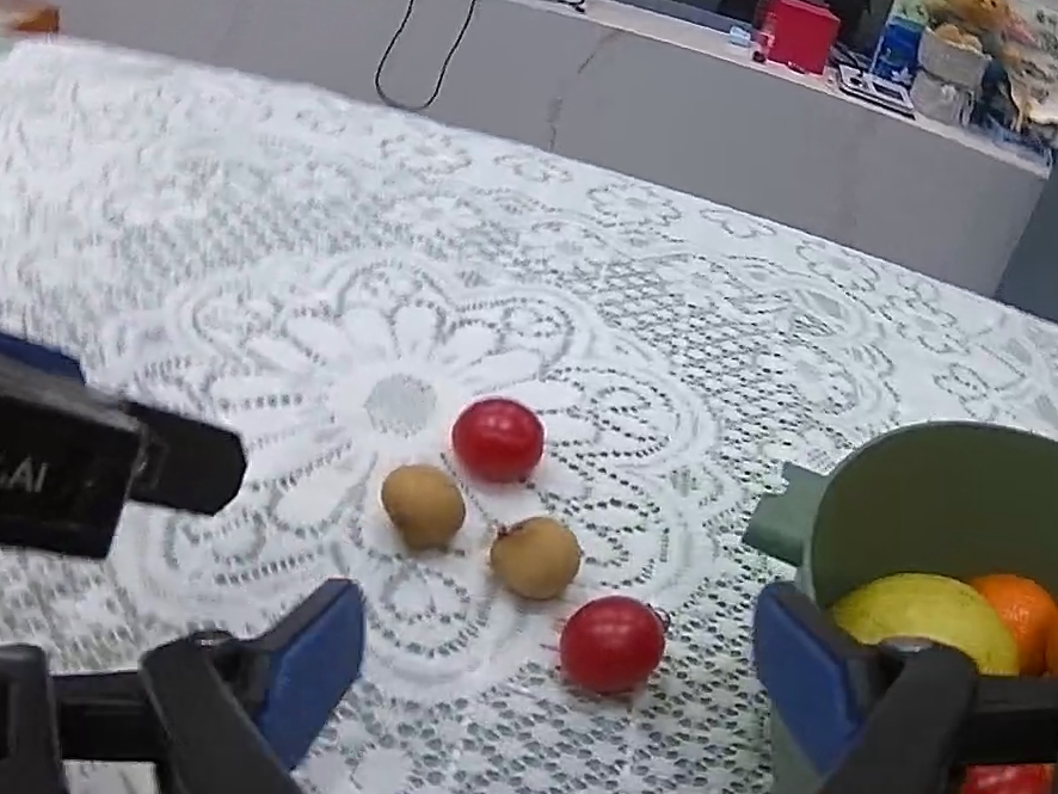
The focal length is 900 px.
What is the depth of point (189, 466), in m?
0.161
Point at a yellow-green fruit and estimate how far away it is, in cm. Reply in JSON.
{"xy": [932, 607], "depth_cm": 22.7}
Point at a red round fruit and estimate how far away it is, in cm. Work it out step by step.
Pixel: (500, 435)
Endpoints: (451, 440), (543, 440)
Size in pixels = 543 - 451 = 92 px
True size ~ 3.3 cm
Depth = focal length * true size / size in pixels = 900 * 3.3 / 92 = 32.3 cm
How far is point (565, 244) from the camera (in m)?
0.499
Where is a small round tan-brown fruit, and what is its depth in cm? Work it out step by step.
Pixel: (420, 499)
Endpoints: (402, 466), (446, 545)
Size in pixels = sqrt((446 - 402)**2 + (545 - 466)**2) = 90 px
True size ~ 2.9 cm
Depth = focal length * true size / size in pixels = 900 * 2.9 / 90 = 29.0 cm
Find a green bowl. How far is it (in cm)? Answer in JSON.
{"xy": [958, 499], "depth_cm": 27.4}
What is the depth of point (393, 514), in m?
0.283
